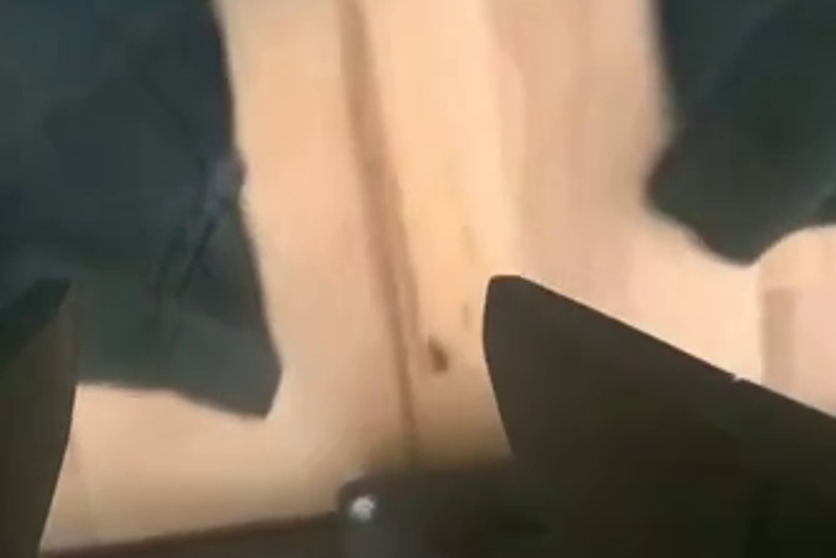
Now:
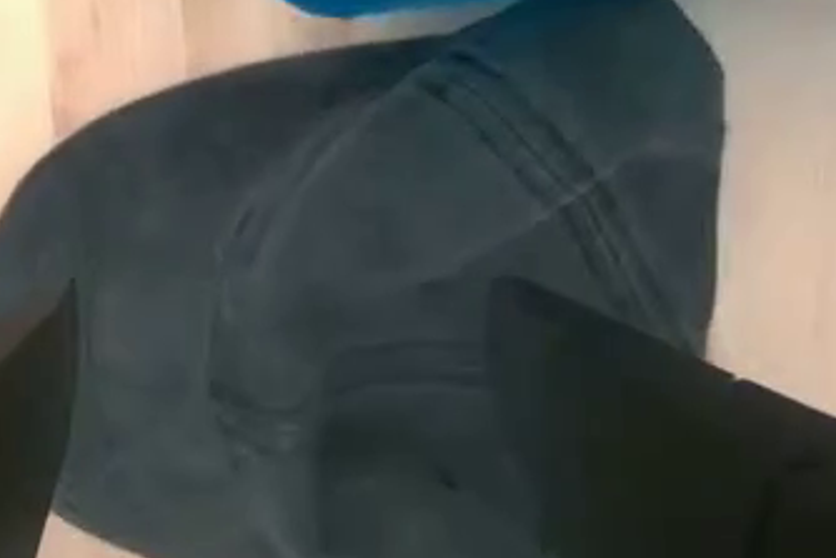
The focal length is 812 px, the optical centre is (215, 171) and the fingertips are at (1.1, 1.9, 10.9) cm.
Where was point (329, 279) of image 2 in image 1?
out of view
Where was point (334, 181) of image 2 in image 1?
out of view
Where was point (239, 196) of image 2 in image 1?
out of view
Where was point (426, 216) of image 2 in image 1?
[36, 66]
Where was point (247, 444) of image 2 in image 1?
out of view
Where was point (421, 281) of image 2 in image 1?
[45, 116]
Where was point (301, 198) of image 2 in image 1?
out of view
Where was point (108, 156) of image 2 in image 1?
out of view
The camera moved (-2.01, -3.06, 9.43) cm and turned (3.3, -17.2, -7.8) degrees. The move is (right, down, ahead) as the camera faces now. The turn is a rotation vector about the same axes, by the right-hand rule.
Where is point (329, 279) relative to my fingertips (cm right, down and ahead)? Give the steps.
In image 1: out of view, so can't triangulate
Depth ≈ 18.2 cm
Right of the camera = (x − centre x) × depth / focal length = (329 − 215) × 18.2 / 812 = 2.6 cm
Down from the camera = (y − centre y) × depth / focal length = (279 − 171) × 18.2 / 812 = 2.4 cm
From the fingertips = (right, down, depth) − fingertips = (2.6, 2.4, 18.2) − (1.1, 1.9, 10.9) = (1.5, 0.5, 7.3) cm
Would the fingertips close on that exact spot? no
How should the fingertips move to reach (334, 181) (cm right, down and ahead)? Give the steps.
In image 1: out of view, so can't triangulate
Depth ≈ 18.3 cm
Right of the camera = (x − centre x) × depth / focal length = (334 − 215) × 18.3 / 812 = 2.7 cm
Down from the camera = (y − centre y) × depth / focal length = (181 − 171) × 18.3 / 812 = 0.2 cm
From the fingertips = (right, down, depth) − fingertips = (2.7, 0.2, 18.3) − (1.1, 1.9, 10.9) = (1.6, -1.7, 7.4) cm
Would the fingertips close on that exact spot? no
